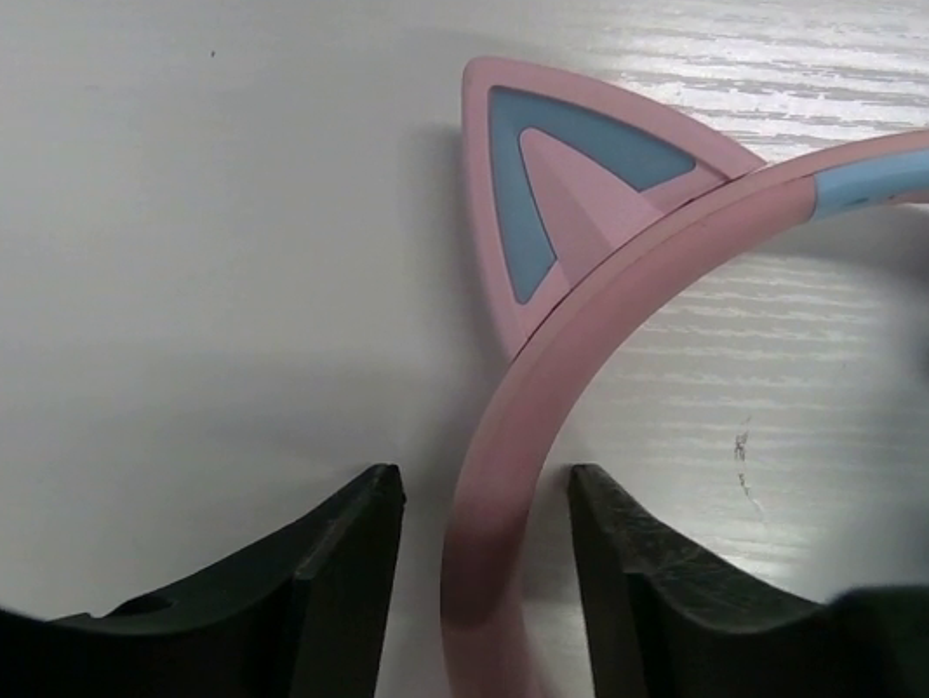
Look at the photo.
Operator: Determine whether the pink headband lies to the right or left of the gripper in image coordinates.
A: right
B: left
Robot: A
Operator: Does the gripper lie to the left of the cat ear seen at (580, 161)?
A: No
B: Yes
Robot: B
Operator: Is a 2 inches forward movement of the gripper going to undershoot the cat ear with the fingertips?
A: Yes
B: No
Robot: B
